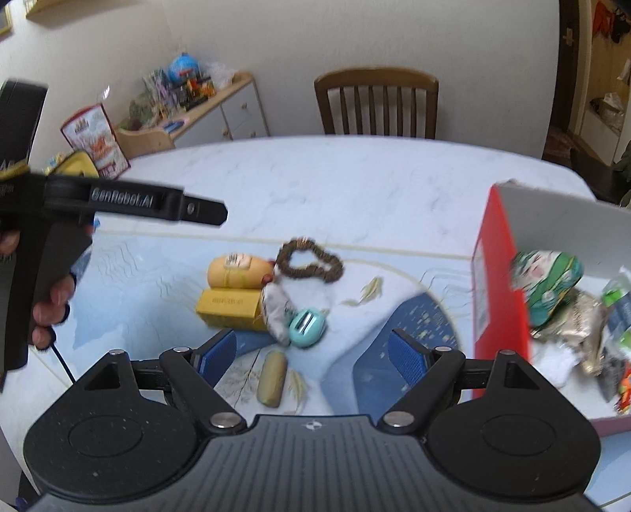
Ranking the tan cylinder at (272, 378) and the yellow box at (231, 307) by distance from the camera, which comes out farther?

the yellow box

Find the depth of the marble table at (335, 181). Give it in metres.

0.453 m

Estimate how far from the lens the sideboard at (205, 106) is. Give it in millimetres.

870 mm

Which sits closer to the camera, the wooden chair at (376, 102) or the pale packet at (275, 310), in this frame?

the pale packet

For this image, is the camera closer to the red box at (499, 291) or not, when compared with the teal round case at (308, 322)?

yes

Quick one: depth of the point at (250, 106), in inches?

43.0 in

